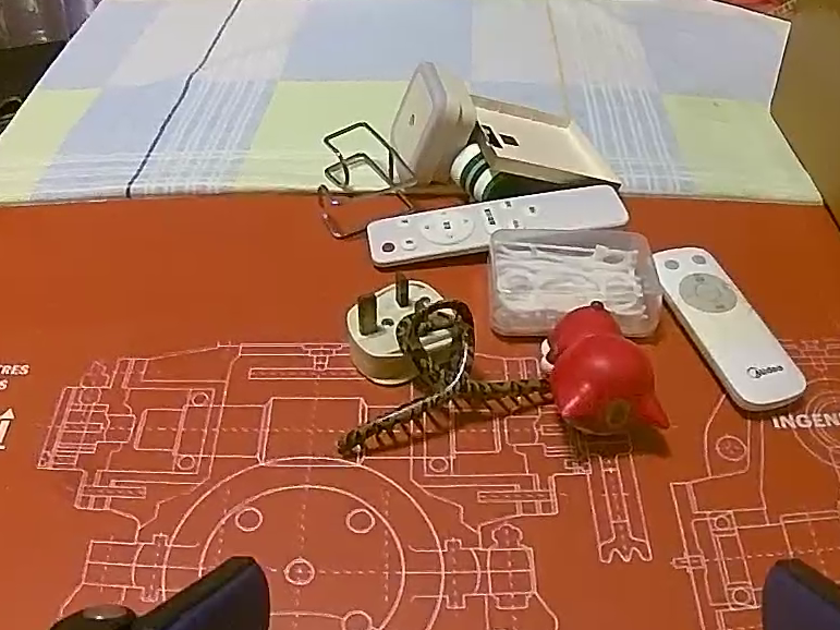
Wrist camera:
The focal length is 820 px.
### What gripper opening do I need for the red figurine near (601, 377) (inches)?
Approximately 1.7 in.

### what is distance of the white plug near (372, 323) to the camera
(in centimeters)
Approximately 37.2 cm.

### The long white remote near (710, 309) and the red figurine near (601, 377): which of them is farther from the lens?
The long white remote.

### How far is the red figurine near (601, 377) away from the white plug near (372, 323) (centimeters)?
Approximately 10.9 cm.

